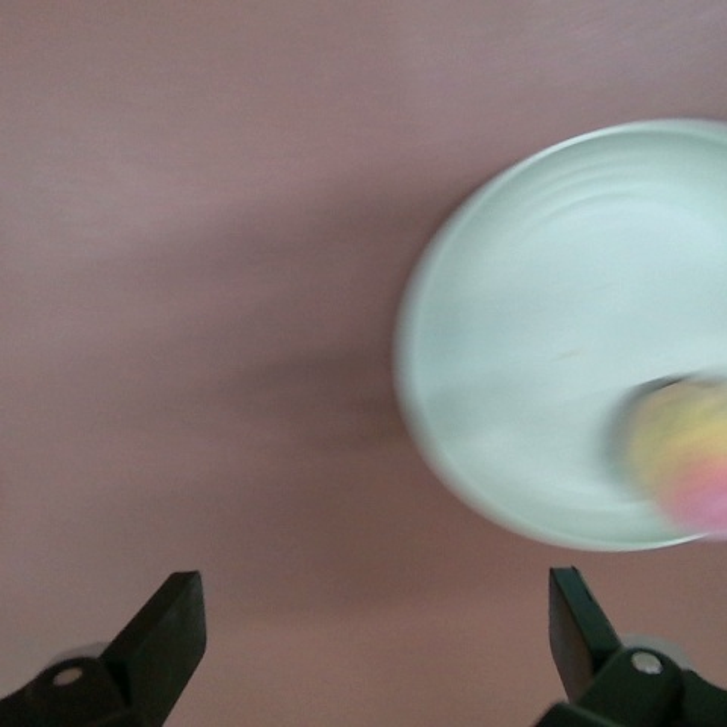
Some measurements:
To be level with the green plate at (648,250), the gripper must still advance 13.3 centimetres.
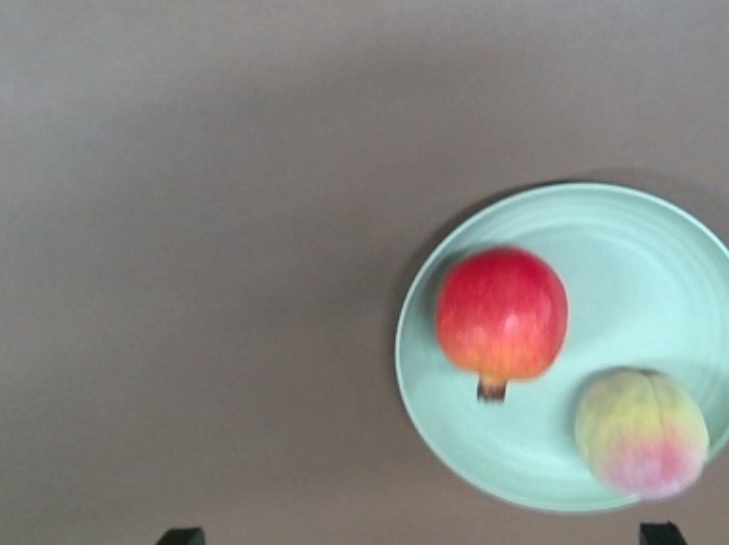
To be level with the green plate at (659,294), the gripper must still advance 29.3 centimetres.
